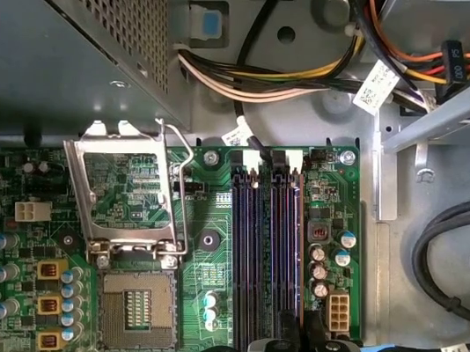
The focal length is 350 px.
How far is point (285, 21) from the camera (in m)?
0.193
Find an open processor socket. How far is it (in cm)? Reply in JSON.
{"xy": [139, 307], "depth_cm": 18.2}
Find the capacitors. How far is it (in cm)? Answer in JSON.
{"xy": [319, 273], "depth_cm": 17.2}
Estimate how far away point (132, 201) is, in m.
0.183
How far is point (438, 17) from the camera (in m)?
0.143
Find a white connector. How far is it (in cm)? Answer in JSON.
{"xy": [336, 312], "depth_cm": 17.4}
